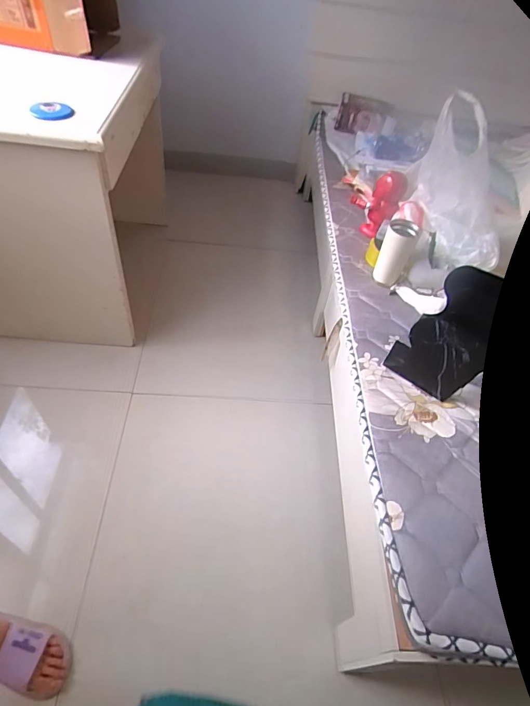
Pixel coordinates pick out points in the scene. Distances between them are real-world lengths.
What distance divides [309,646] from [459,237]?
3.617 feet

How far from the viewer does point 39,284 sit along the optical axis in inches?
50.31

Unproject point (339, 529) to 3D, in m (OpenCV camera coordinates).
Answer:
(0.202, 0.482, 1.123)

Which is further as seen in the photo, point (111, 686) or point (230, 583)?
point (230, 583)

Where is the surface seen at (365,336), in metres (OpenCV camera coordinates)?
(0.254, -0.041, 1.041)

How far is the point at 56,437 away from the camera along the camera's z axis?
7.060 feet

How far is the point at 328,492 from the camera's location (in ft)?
3.950

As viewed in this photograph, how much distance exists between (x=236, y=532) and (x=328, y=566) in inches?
10.36

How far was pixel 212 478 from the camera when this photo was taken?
4.128 ft

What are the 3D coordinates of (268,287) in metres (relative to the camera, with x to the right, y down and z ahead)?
(0.016, -0.307, 1.927)

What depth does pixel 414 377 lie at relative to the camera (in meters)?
0.931

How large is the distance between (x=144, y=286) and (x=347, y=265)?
3.466 ft

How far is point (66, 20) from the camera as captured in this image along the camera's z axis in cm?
109.9

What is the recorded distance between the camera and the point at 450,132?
1131 millimetres

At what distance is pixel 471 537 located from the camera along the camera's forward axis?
725mm

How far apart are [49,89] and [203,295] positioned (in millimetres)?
948

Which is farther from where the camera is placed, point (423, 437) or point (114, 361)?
point (114, 361)

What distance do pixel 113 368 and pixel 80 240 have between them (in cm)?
47.7

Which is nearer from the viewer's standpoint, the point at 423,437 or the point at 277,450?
the point at 423,437

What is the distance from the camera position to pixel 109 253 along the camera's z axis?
3.799 ft

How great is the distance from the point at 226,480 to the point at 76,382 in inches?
23.76

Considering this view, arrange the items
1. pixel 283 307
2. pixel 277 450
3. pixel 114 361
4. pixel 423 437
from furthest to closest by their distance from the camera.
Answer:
pixel 283 307
pixel 114 361
pixel 277 450
pixel 423 437

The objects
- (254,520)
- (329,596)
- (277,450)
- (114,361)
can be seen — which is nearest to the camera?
(329,596)
